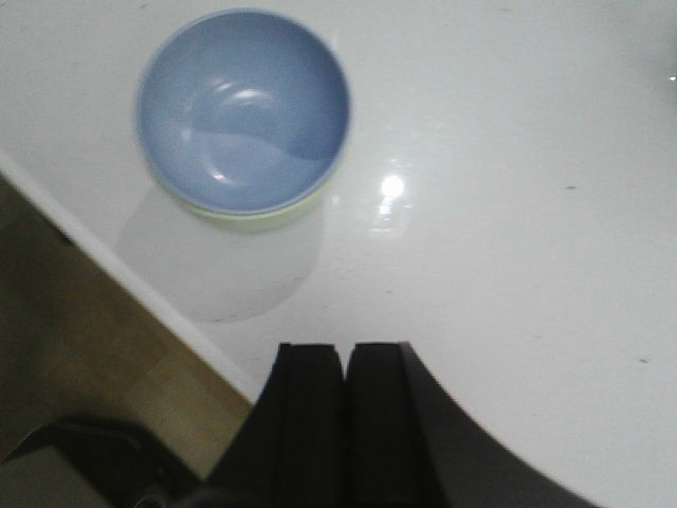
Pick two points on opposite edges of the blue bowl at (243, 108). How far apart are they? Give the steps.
Physical span ≈ 13.1 cm
Edge pixels: (138, 113), (348, 113)
Span in the image = 348 − 138 = 210 px
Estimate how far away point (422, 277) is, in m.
0.365
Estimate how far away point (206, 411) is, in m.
1.020
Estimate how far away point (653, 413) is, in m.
0.335
